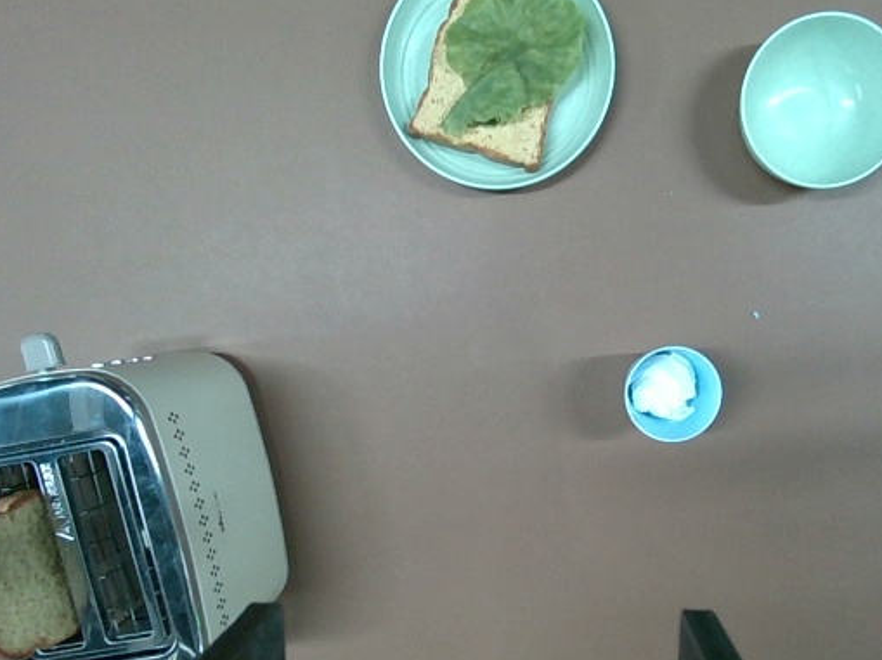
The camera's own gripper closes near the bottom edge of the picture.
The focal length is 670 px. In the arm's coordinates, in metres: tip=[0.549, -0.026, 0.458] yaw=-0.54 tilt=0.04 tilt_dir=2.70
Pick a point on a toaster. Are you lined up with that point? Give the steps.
Toaster: pixel (144, 452)
Spot straight below the gripper: (533, 413)
Offset right in the image ≈ -0.266 m
Offset up in the image ≈ -0.003 m
Image right, in the arm's axes = (cos(yaw), sin(yaw)) = (cos(-0.54), sin(-0.54)) = (0.858, -0.514)
Image up, in the arm's axes = (-sin(yaw), cos(yaw)) = (0.514, 0.858)
Move = offset right × image right + offset up × image up = -0.266 × (0.858, -0.514) + (-0.003) × (0.514, 0.858) = (-0.230, 0.134) m
New position = tip + move = (0.549, -0.026) + (-0.230, 0.134) = (0.319, 0.108) m
Distance to move = √((-0.230)² + 0.134²) = 0.266 m
Lined up (within 0.02 m)? 0.266 ≥ 0.02, so no
